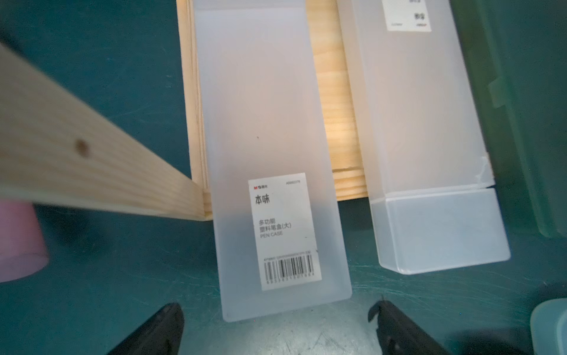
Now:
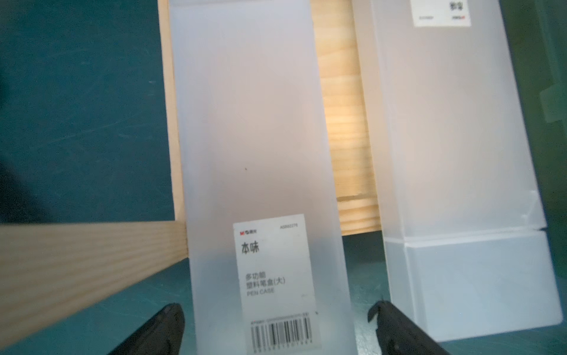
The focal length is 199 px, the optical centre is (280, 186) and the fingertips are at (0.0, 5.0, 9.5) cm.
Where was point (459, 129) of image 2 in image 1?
[426, 111]
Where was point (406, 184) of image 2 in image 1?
[386, 155]
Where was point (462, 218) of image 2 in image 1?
[429, 177]
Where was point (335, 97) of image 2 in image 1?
[327, 88]
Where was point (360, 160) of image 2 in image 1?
[348, 139]
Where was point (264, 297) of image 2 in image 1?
[275, 238]
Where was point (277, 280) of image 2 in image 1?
[285, 225]
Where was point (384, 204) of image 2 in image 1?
[369, 173]
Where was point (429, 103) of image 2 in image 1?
[402, 91]
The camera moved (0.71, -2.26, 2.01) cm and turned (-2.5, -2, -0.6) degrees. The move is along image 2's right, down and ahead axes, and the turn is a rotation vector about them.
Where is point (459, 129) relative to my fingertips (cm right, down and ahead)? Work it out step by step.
Same point in image 1: (426, 111)
Lens distortion: small, but non-square pixels can throw off triangulation
Depth ≈ 11.0 cm
Right of the camera ≈ 9.9 cm
Down from the camera ≈ -3.0 cm
Offset = (right, down, depth) − fingertips = (9.9, -3.0, 11.0) − (0.0, 5.0, 9.5) = (9.9, -8.0, 1.5) cm
Between the fingers? no
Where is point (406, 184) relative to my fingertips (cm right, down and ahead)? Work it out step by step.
Same point in image 1: (386, 155)
Lens distortion: small
Corrected for the turn = (386, 155) rotated by (2.5, 2, 0.6) degrees = (396, 147)
Shift in y = 147 − 184 = -37 px
Pixels from centre = 147 − 186 = -39 px
Depth = (focal length × move down − pixels from centre × move ahead) / shift = (199 × (-2.26) − (-39) × 2.01) / (-37) = (-449.74 − (-78.39)) / (-37) = -371.35 / (-37) = 10.0 cm
Right of the camera = (x − centre x) × depth / focal length = (406 − 280) × 10.0 / 199 = 6.3 cm
Down from the camera = (y − centre y) × depth / focal length = (184 − 186) × 10.0 / 199 = -0.1 cm
Offset = (right, down, depth) − fingertips = (6.3, -0.1, 10.0) − (0.0, 5.0, 9.5) = (6.3, -5.1, 0.5) cm
Between the fingers? no
